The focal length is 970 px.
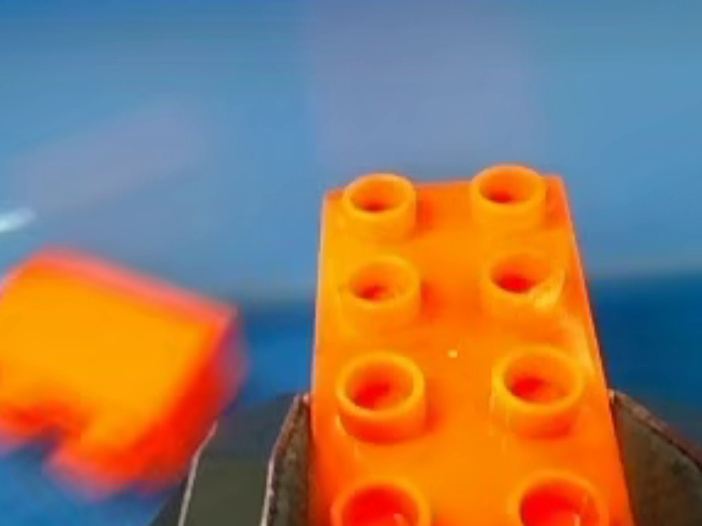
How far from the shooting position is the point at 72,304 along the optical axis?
0.136 meters

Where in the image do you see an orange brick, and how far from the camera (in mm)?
(468, 431), 88 mm

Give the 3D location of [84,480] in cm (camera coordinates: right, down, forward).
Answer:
(-3.8, 3.1, 13.4)

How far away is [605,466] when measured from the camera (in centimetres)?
8.5

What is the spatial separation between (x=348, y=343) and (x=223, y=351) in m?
0.043

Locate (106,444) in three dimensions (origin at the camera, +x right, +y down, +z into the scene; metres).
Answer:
(-0.032, 0.024, 0.124)

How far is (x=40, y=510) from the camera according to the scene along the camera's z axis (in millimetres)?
133

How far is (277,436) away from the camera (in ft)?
0.261

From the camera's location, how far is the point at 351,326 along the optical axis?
0.322 feet

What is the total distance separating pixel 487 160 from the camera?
0.419ft

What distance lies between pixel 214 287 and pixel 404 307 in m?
0.054

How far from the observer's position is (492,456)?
0.086m

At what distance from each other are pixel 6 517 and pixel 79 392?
0.077ft

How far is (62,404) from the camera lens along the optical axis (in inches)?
5.04
